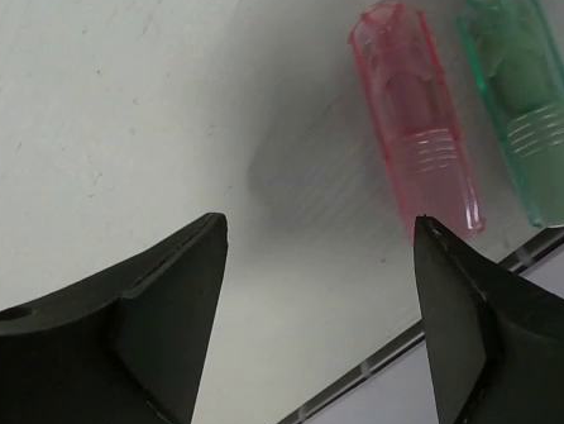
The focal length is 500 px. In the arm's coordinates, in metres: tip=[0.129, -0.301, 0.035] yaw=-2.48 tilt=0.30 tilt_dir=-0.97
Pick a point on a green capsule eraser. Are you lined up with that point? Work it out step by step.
Green capsule eraser: at (529, 96)
Going straight down, the gripper lands at: (319, 181)
Gap right in the picture ≈ 0.059 m
Gap up in the picture ≈ 0.037 m
Picture right, in the arm's axes = (cos(yaw), sin(yaw)) = (cos(-2.48), sin(-2.48)) = (-0.789, -0.614)
Picture up, in the arm's axes = (-sin(yaw), cos(yaw)) = (0.614, -0.789)
Move = gap right × picture right + gap up × picture up = 0.059 × (-0.789, -0.614) + 0.037 × (0.614, -0.789) = (-0.024, -0.065) m
Target = tip + move = (0.129, -0.301) + (-0.024, -0.065) = (0.105, -0.366) m
Length of the move = √((-0.024)² + (-0.065)²) = 0.069 m
Lined up (within 0.02 m)? 0.069 ≥ 0.02, so no
